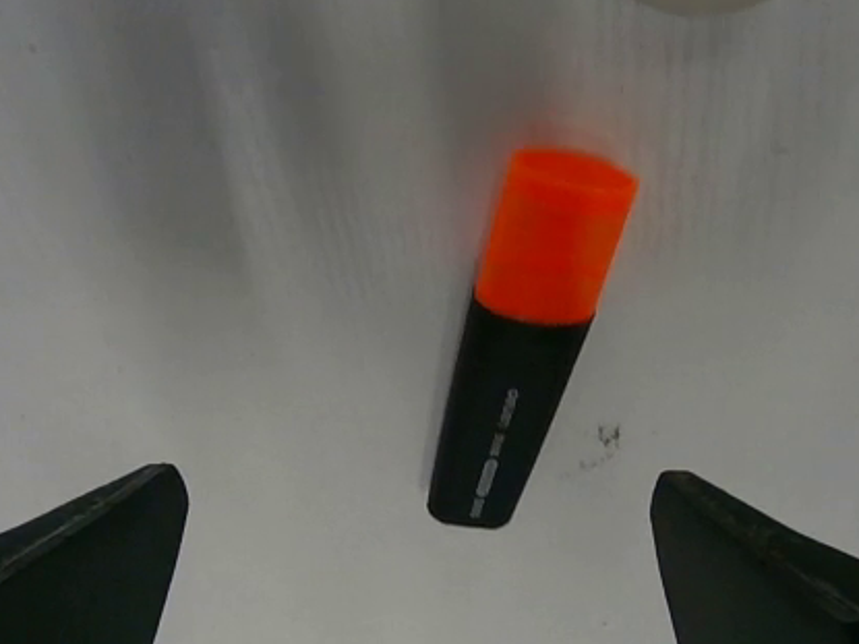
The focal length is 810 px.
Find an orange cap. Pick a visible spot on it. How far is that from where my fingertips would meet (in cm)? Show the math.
Where the fingertips would meet: at (419, 486), depth ≈ 14.9 cm
Orange cap: at (566, 199), depth ≈ 15.6 cm
Ahead = object depth − fingertip depth = 15.6 − 14.9 = 0.7 cm
Right of the fingertips ≈ 2.8 cm
Down from the fingertips ≈ -5.4 cm
Straight-line distance = √(ahead² + right² + down²) = √(0.7² + 2.8² + (-5.4)²) = 6.1 cm
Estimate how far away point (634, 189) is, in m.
0.160
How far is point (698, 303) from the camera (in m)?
0.189
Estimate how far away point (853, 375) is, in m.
0.204
